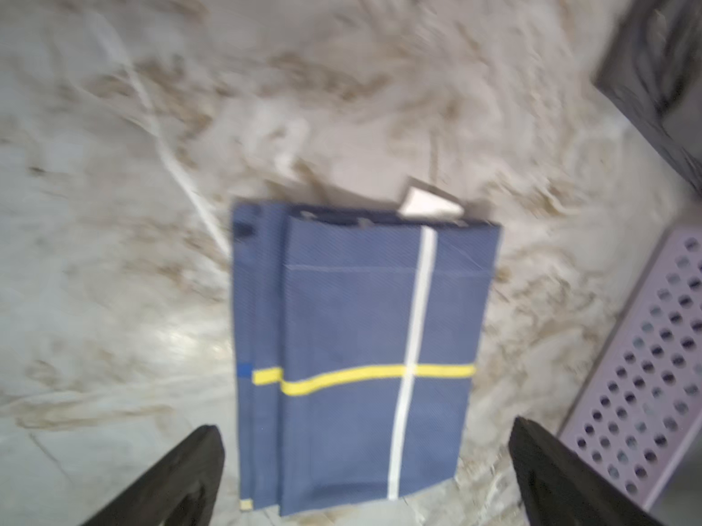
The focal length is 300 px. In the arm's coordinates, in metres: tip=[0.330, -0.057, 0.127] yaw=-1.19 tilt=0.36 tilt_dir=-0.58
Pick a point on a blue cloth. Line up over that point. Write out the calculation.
Blue cloth: at (325, 267)
Going straight down, the gripper lands at: (318, 301)
Error right in the image: about 0.004 m
Error up in the image: about 0.021 m
Image right, in the arm's axes = (cos(yaw), sin(yaw)) = (cos(-1.19), sin(-1.19)) = (0.372, -0.928)
Image up, in the arm's axes = (-sin(yaw), cos(yaw)) = (0.928, 0.372)
Move = error right * image right + error up * image up = 0.004 * (0.372, -0.928) + 0.021 * (0.928, 0.372) = (0.021, 0.004) m
Goal = tip + move = (0.330, -0.057) + (0.021, 0.004) = (0.351, -0.053) m
Distance to move = sqrt(0.021^2 + 0.004^2) = 0.021 m
Lined up before moving (within 0.02 m)? 0.021 >= 0.02, so no
